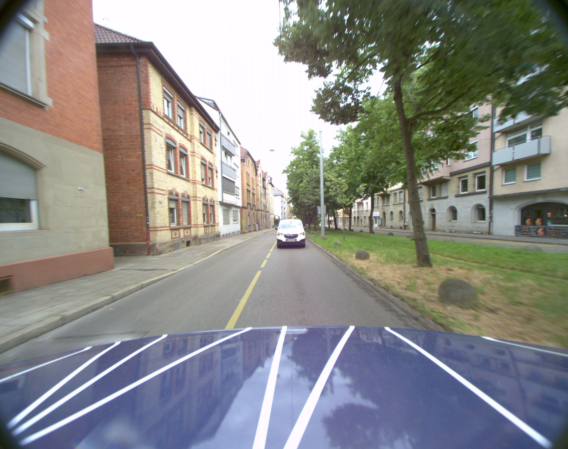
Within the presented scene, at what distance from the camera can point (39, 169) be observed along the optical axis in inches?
204

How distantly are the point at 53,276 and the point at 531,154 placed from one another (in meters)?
26.5

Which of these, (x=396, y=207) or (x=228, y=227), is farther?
(x=396, y=207)

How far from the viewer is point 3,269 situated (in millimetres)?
4490

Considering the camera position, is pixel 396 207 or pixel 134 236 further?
pixel 396 207

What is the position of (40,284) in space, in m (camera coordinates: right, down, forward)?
(-6.22, 1.46, 5.07)

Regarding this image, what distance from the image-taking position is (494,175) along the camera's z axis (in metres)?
17.8

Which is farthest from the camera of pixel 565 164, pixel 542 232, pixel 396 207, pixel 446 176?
pixel 396 207

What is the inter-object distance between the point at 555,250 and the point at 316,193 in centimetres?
1384

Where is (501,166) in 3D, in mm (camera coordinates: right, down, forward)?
(18726, -5216, 17226)

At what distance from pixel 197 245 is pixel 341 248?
32.7 feet

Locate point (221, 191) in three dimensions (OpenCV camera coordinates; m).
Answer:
(-5.97, -3.29, 18.63)

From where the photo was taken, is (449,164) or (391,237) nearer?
(391,237)

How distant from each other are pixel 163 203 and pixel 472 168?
2716cm

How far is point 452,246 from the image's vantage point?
9.61m

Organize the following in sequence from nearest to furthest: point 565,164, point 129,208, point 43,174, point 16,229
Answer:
point 16,229 < point 43,174 < point 129,208 < point 565,164

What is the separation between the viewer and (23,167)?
196 inches

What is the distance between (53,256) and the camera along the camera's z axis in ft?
17.9

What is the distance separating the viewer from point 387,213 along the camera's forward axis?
37.8 metres

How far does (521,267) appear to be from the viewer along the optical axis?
5.31m

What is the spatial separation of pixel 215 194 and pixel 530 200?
25136 millimetres

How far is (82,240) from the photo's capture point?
6243mm

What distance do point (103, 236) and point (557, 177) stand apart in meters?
26.2
